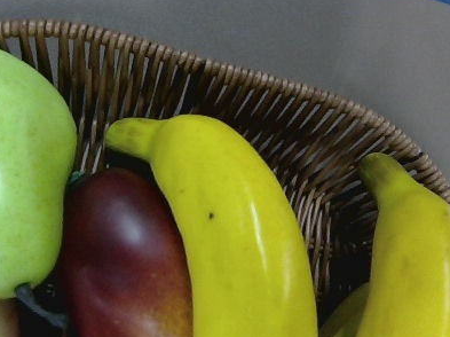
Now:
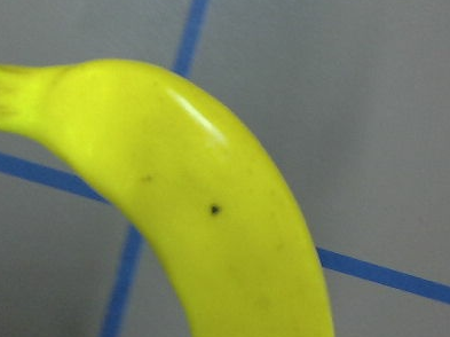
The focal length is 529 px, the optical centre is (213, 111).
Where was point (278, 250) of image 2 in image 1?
moved
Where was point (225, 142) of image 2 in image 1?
moved
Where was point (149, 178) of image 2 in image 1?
moved
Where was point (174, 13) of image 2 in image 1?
out of view
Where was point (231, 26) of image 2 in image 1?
out of view
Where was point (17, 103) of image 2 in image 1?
moved
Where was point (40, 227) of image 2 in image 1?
out of view
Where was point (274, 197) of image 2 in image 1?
moved
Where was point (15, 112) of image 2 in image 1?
moved
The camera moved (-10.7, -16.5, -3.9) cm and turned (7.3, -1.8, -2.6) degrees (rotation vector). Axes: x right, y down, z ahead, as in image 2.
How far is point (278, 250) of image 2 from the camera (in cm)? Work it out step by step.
Same point in image 1: it moved, so can't triangulate
Depth by eye ≈ 12.2 cm
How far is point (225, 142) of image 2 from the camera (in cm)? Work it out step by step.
Same point in image 1: it moved, so can't triangulate
Depth by eye ≈ 12.5 cm
